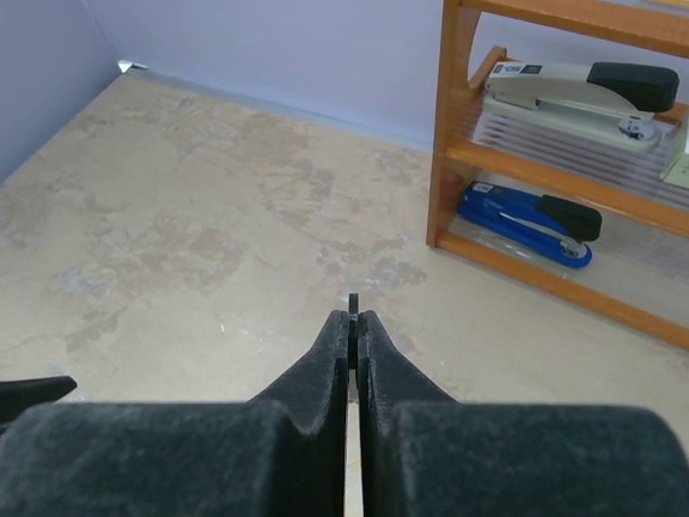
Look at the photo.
Operator: How far from the camera would you say the spot at pixel <128, 53> is in millimetres? Number only.
Robot: 797
Operator: farther from camera: the spot at pixel <492, 193> or the spot at pixel <84, 178>?
Robot: spot at pixel <84, 178>
Operator: Looking at this photo, what's the depth of the spot at pixel <627, 256> in millimetres? Number only.
Robot: 503
Operator: Along the viewing direction, how far away is the spot at pixel <111, 346> in millimetres? Number only.
Robot: 510
Operator: How far is the spot at pixel <138, 306> from where the picture was taken in millimetres? Number only.
Robot: 534
